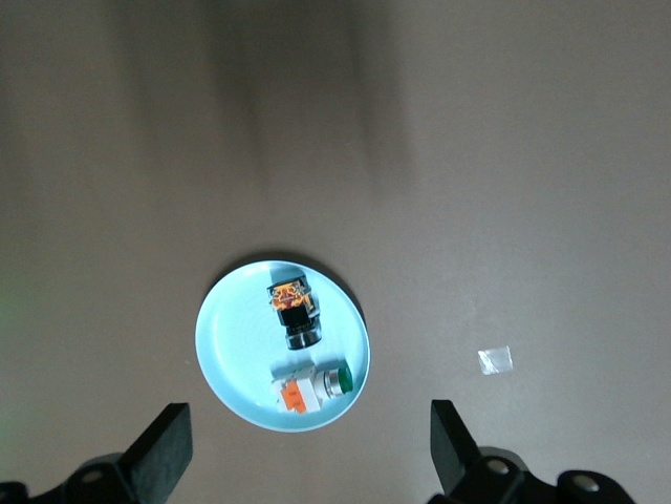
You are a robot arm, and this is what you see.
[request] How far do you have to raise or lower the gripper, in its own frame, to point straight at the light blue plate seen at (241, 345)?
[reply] 5.7 centimetres down.
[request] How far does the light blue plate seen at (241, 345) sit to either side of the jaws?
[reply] 9.4 centimetres left.
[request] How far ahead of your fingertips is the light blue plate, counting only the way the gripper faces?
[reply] Roughly 26.6 centimetres.
